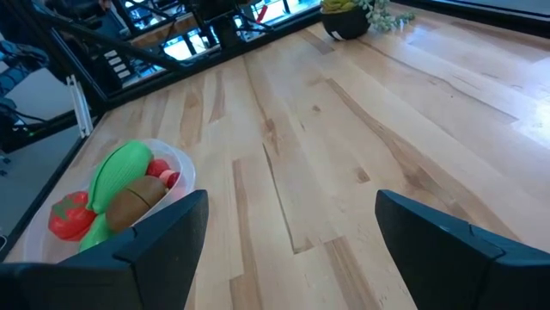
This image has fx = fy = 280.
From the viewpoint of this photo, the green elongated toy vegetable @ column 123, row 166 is 30.5 cm away.
